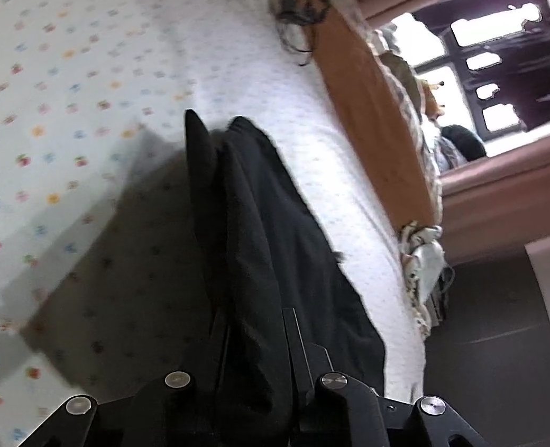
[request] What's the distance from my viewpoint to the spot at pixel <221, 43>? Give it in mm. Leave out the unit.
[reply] 440
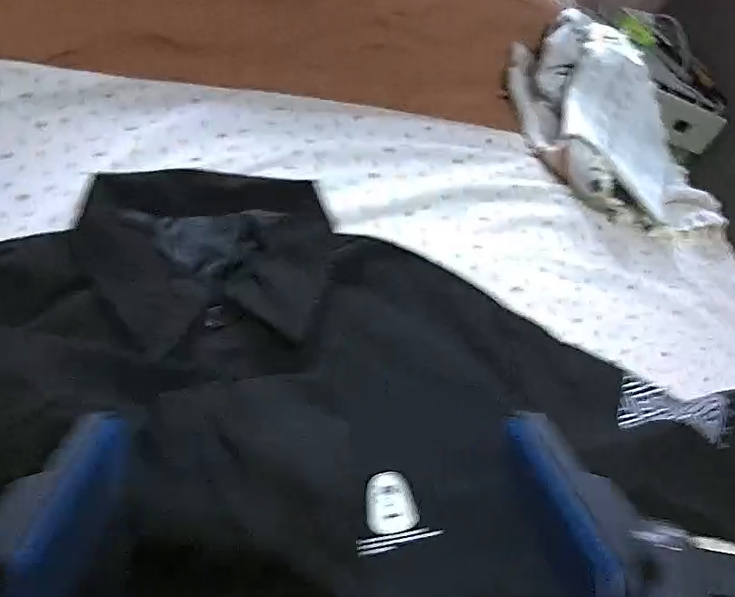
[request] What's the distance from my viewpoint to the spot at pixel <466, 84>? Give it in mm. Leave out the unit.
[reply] 689
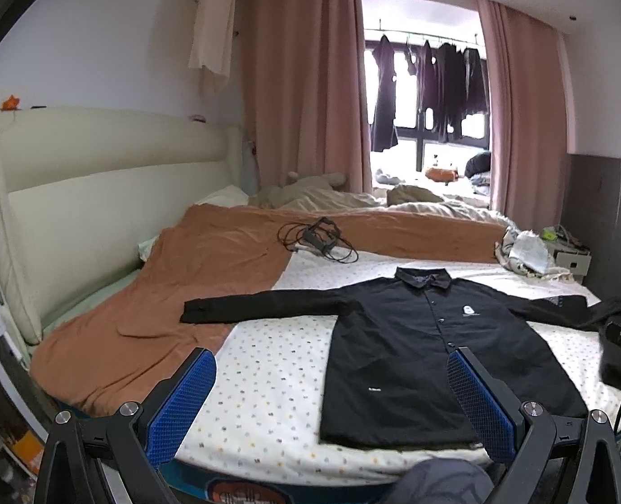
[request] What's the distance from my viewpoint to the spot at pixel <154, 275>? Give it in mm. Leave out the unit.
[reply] 849
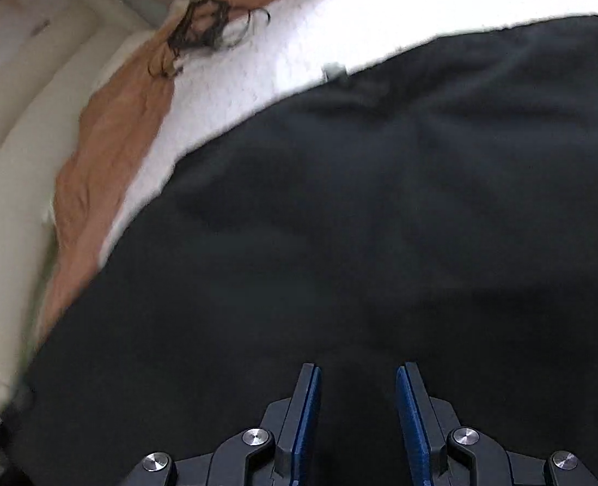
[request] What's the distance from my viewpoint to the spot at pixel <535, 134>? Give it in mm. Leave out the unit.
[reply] 132
